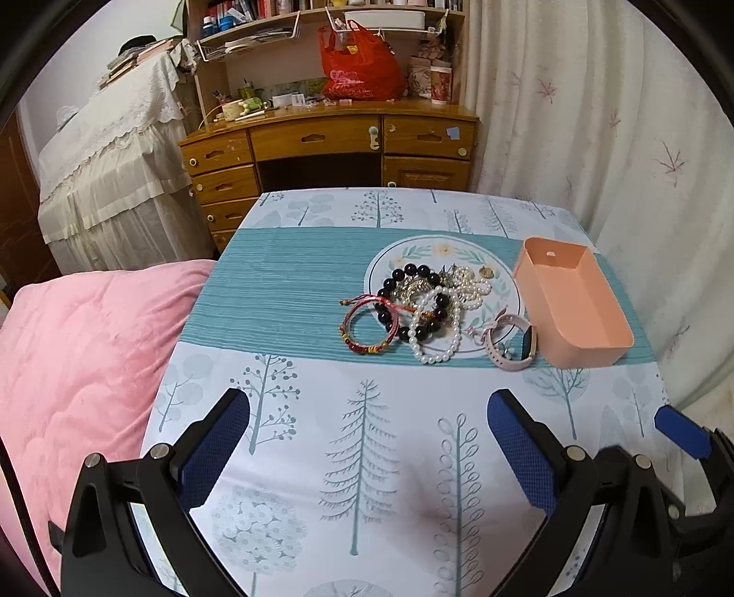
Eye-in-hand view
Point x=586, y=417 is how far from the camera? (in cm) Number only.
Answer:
21.4
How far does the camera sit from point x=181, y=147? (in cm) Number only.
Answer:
82.7
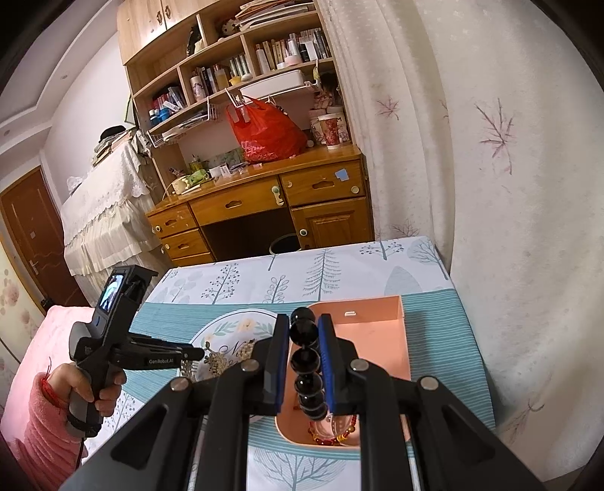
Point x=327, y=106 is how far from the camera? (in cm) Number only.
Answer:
104.5
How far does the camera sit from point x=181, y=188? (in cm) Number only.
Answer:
109.6
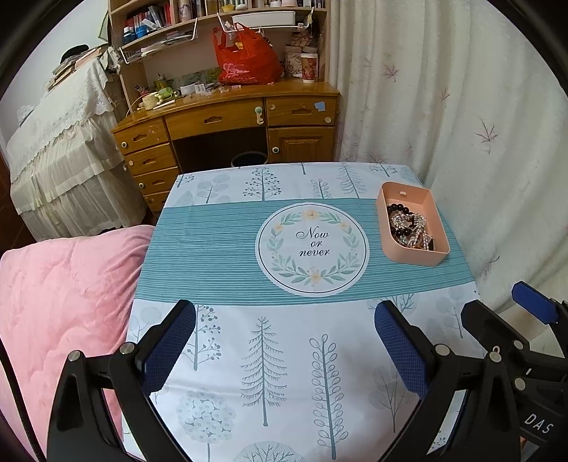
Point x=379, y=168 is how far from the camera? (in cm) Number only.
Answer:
53.6
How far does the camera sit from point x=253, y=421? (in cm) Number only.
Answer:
20.2
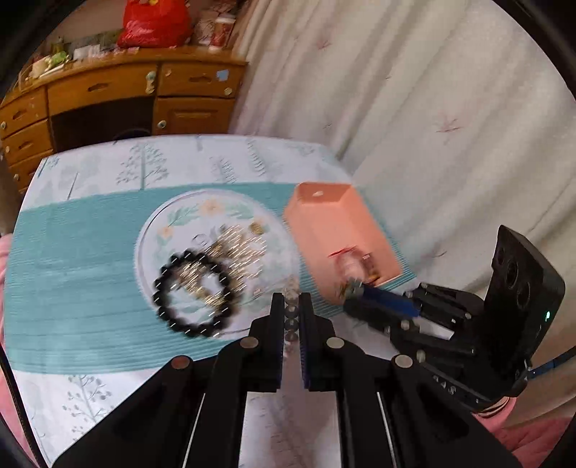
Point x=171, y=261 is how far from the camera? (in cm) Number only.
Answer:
20.7
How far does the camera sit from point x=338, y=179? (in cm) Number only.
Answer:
45.2
